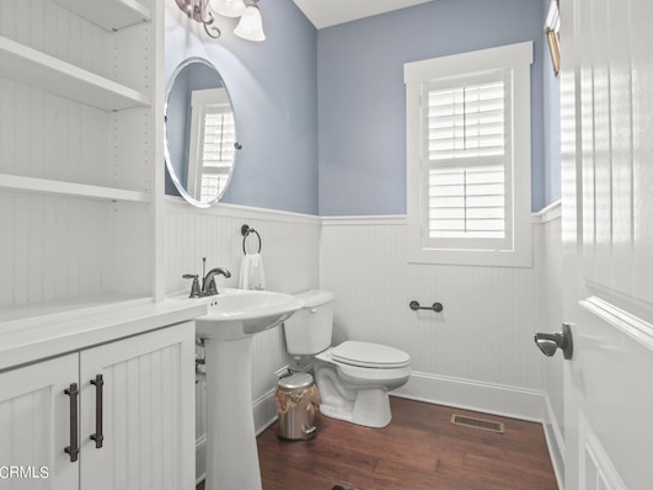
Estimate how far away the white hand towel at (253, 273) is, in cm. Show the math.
Edge pixels: (252, 253), (252, 289)
True size ≈ 19.7 cm
Apparent size = 289 − 253 = 36 px
Focal length ≈ 360 px
Distance = focal length × true size / apparent size = 360 × 19.7 / 36 = 197.0 cm
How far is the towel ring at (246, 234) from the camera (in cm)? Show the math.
Edge pixels: (243, 224), (246, 253)
True size ≈ 16.2 cm
Apparent size = √((246 − 243)² + (253 − 224)²) = 29 px
Distance = focal length × true size / apparent size = 360 × 16.2 / 29 = 201.1 cm
